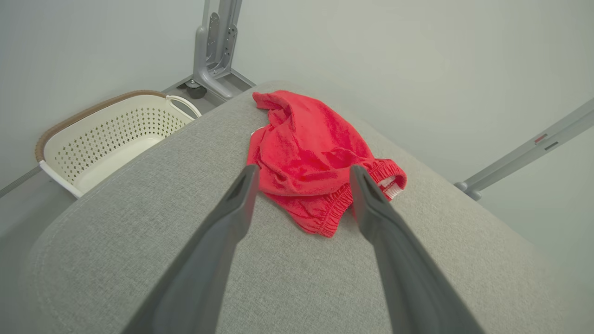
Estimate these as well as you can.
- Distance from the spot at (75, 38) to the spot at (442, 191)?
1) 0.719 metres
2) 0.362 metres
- 1)
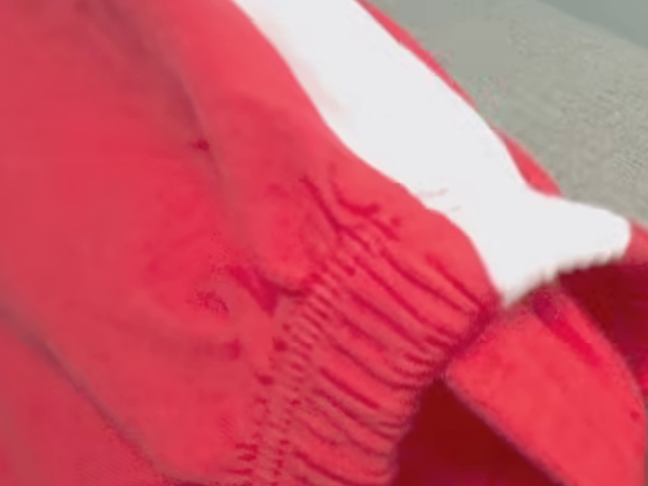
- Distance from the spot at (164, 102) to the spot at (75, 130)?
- 0.016 metres
